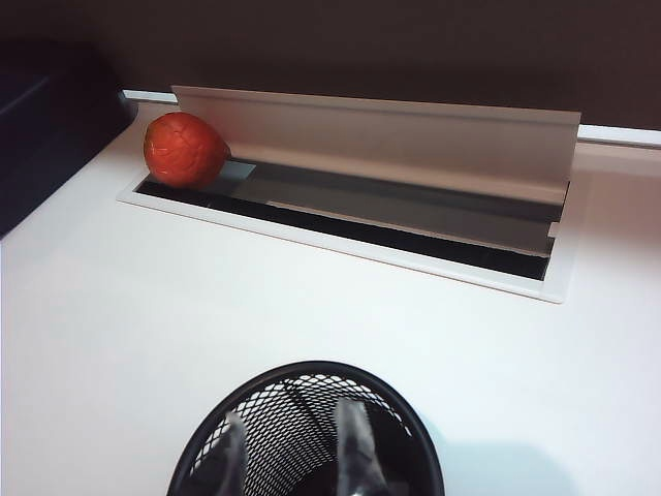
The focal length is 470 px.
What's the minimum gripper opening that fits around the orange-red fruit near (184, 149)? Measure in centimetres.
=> 7.7 centimetres
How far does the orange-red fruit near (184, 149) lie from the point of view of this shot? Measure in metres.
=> 0.429 metres
